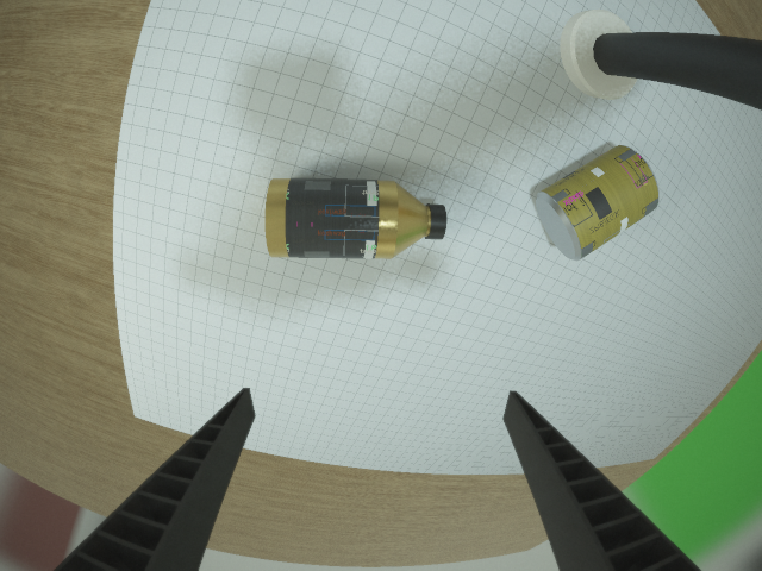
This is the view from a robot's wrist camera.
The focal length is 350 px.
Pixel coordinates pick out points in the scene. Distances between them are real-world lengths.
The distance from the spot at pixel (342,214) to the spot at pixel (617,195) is 23.3 centimetres.
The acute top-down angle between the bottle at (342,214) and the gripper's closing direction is 3°.
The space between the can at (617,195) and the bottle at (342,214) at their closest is 9.3 centimetres.
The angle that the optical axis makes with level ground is 57°.
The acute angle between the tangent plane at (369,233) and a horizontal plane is 1°.
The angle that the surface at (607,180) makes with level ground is 55°.
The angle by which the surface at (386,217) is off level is 25°.
